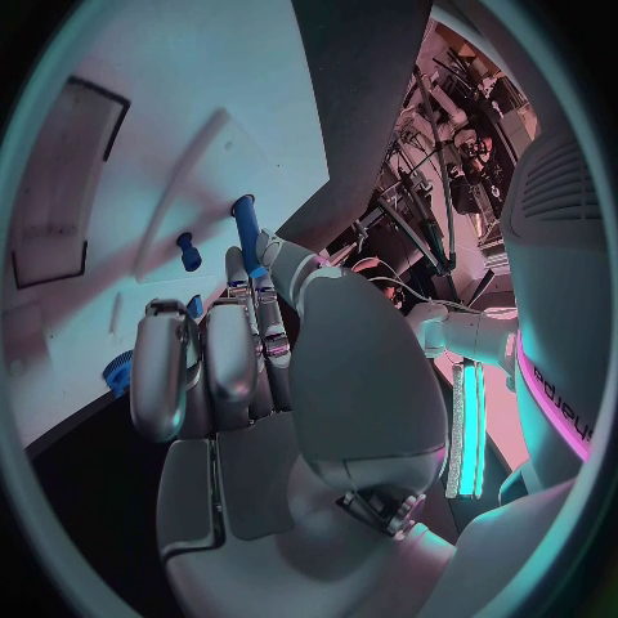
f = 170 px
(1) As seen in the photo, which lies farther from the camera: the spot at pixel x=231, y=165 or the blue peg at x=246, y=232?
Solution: The blue peg at x=246, y=232
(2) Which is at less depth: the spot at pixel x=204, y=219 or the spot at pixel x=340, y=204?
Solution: The spot at pixel x=204, y=219
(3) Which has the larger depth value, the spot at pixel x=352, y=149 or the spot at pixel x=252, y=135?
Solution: The spot at pixel x=352, y=149
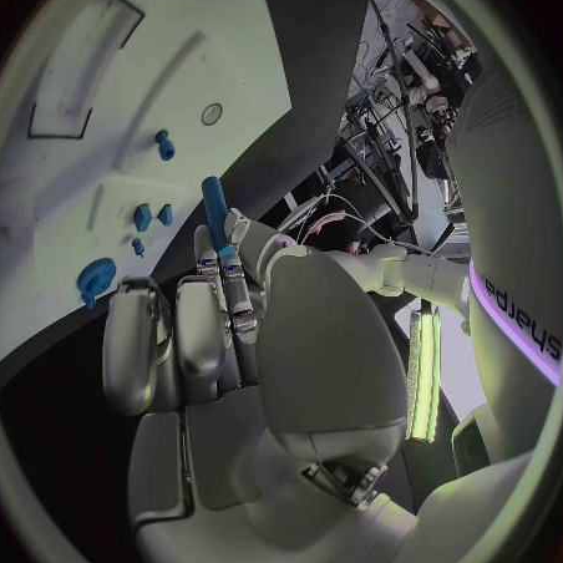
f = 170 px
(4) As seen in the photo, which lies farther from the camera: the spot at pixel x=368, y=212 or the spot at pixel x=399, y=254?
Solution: The spot at pixel x=368, y=212
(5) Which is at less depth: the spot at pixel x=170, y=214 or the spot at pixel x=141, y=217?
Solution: The spot at pixel x=141, y=217
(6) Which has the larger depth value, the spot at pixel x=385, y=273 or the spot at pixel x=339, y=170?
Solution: The spot at pixel x=339, y=170
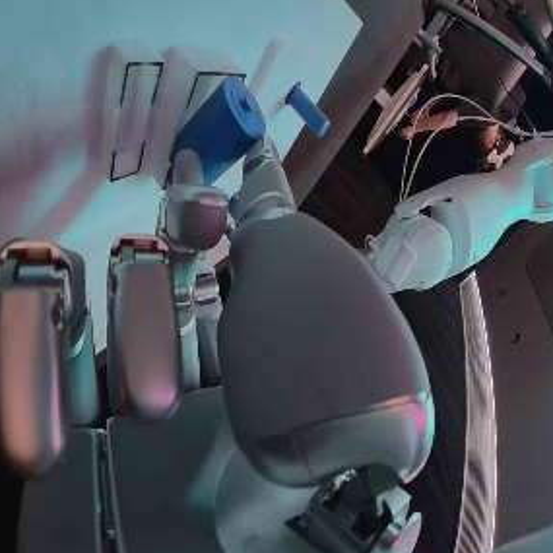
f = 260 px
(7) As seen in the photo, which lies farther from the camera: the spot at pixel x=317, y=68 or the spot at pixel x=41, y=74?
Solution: The spot at pixel x=317, y=68
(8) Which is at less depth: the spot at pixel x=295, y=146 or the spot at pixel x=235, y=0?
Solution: The spot at pixel x=235, y=0
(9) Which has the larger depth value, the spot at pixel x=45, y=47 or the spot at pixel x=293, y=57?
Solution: The spot at pixel x=293, y=57
